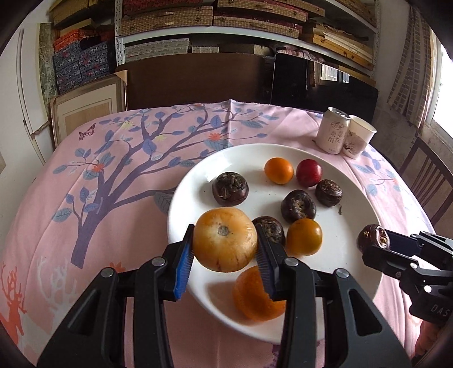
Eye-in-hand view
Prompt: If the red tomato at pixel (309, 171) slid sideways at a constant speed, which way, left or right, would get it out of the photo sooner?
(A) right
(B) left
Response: (A) right

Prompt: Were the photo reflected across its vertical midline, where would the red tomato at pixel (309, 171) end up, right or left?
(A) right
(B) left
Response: (B) left

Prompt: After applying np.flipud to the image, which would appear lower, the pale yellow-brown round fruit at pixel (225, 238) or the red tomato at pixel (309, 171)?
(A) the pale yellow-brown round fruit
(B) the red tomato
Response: (B) the red tomato

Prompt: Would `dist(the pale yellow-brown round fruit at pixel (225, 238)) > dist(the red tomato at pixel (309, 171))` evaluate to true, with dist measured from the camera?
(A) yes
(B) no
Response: (B) no

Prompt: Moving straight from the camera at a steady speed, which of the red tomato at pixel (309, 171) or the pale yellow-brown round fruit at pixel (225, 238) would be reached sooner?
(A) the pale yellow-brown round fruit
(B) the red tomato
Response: (A) the pale yellow-brown round fruit

